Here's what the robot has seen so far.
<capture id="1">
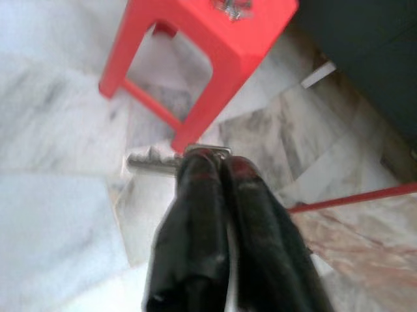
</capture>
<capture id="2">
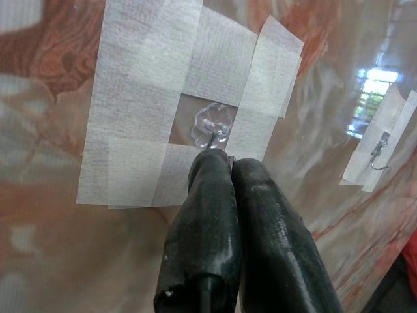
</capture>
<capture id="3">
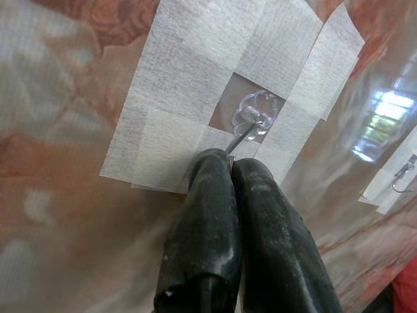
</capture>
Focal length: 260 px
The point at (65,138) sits 8.3 cm from the camera.
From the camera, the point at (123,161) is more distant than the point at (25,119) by 2.2 cm.
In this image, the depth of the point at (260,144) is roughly 12.7 cm.
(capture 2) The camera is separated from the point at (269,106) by 14.3 cm.
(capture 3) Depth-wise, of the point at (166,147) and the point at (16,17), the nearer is the point at (16,17).
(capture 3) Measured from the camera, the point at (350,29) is 11.6 cm away.
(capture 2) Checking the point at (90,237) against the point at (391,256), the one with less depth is the point at (90,237).
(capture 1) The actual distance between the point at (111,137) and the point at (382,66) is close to 89.7 cm.
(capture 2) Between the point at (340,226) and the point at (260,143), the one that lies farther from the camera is the point at (340,226).
